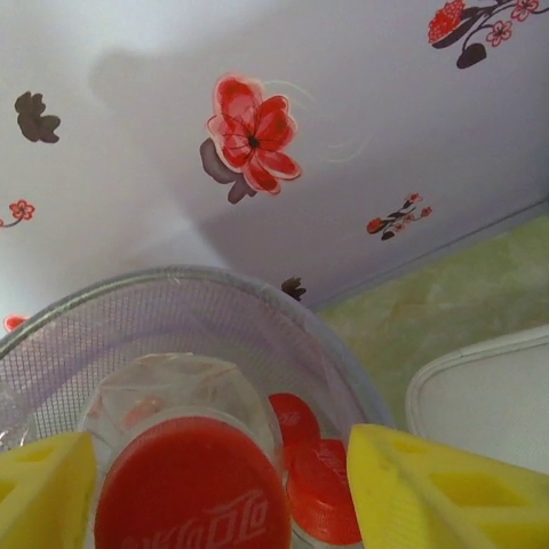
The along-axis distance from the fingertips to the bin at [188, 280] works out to one hundred thirty-six millimetres.
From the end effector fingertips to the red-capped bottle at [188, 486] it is eleven millimetres.
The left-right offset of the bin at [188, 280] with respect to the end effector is fourteen millimetres to the left.
